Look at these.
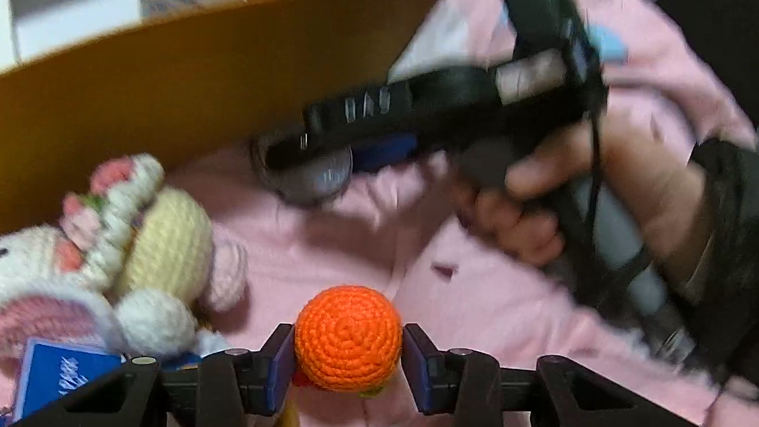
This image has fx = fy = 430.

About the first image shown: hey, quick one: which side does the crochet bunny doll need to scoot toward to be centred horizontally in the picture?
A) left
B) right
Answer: B) right
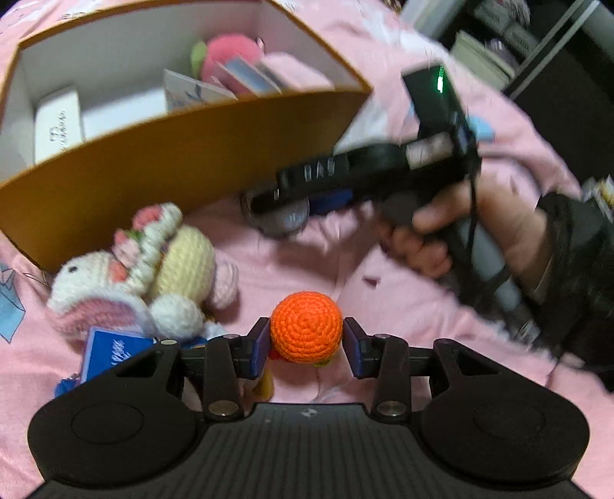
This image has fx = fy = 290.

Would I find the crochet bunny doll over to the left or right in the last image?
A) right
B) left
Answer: B) left
